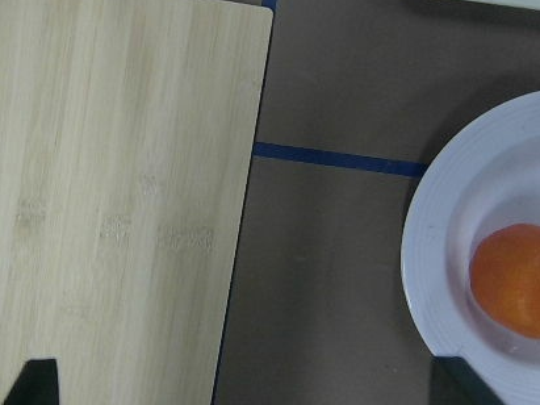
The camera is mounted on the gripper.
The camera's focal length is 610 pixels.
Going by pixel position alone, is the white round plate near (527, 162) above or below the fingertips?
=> above
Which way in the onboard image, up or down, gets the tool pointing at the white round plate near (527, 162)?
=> up
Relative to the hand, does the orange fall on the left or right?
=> right
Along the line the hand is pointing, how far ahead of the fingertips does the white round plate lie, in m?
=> about 0.257 m
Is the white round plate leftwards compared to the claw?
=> no
